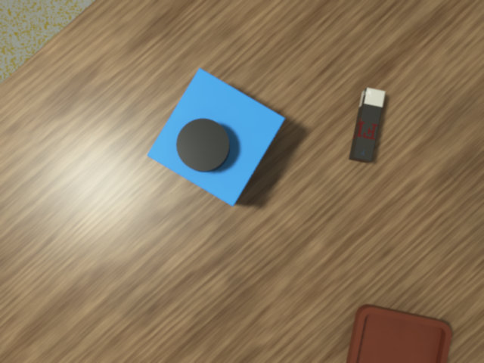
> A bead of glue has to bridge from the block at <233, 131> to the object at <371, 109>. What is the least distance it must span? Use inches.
3
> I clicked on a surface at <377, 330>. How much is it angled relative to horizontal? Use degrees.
0
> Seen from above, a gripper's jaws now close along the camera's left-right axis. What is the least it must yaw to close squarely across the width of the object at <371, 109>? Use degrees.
11
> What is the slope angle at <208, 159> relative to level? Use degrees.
0
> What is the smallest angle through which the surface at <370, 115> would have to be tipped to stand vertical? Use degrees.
90
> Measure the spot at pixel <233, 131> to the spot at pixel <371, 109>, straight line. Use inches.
5
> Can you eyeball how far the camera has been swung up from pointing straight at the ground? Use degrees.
2
